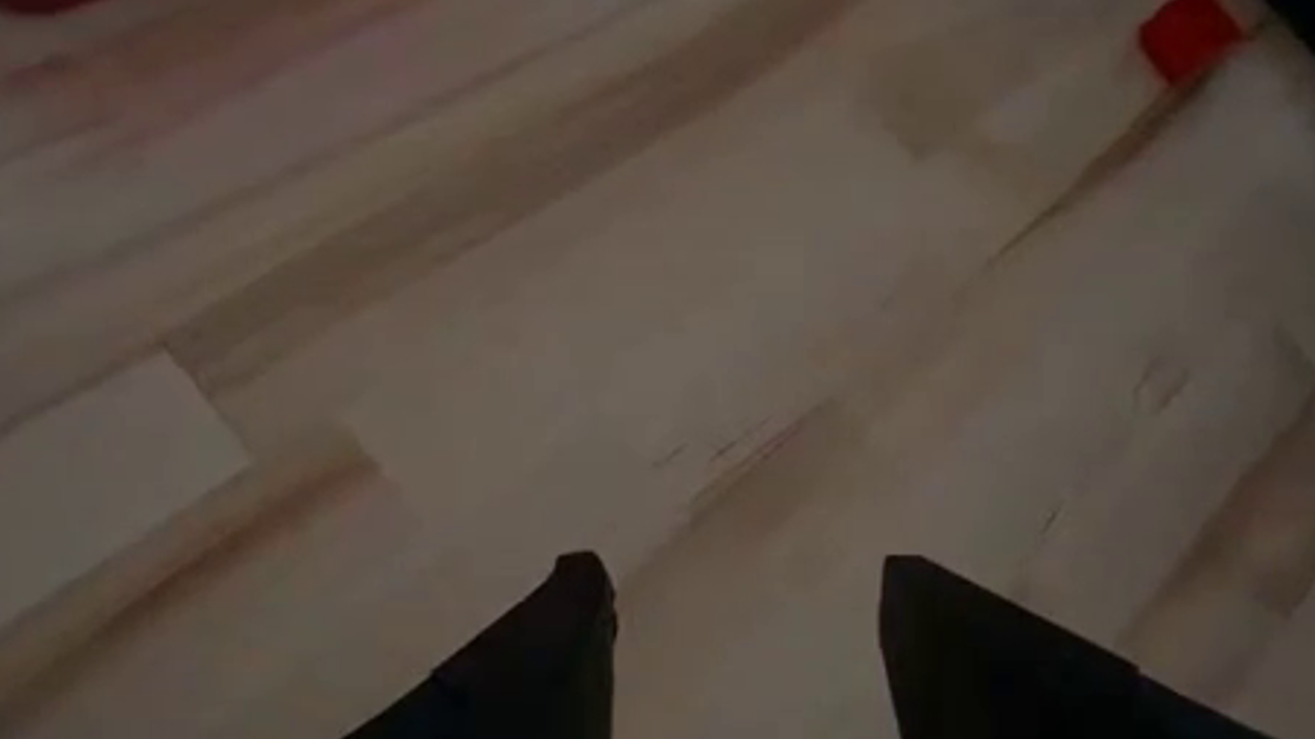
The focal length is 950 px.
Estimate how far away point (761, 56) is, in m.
0.37
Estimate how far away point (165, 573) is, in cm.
25.0
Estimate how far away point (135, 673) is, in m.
0.24
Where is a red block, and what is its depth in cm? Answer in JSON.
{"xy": [1193, 33], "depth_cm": 43.6}
